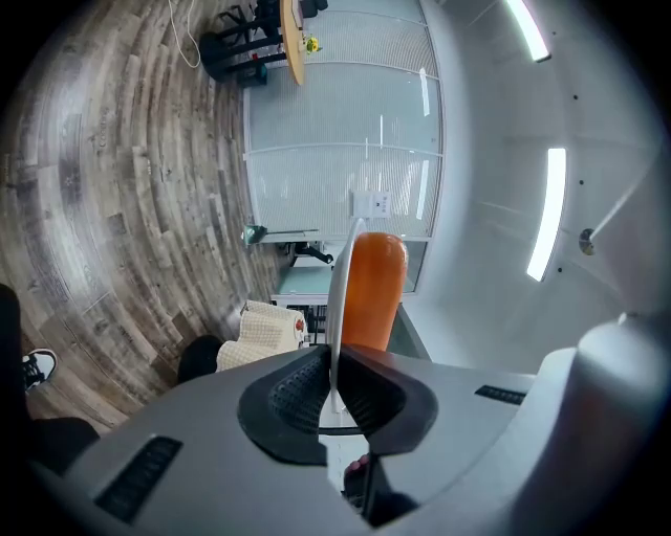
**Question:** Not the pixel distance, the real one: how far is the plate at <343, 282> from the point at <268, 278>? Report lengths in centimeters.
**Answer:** 228.4 centimeters.

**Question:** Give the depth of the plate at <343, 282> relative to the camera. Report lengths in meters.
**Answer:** 0.097 meters.

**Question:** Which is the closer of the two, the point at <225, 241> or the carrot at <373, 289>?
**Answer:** The carrot at <373, 289>.

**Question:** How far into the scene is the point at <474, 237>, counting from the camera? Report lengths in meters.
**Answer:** 1.795 meters.

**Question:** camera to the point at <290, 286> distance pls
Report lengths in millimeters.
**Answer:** 2413 millimeters.

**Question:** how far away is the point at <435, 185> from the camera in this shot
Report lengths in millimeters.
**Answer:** 1560 millimeters.

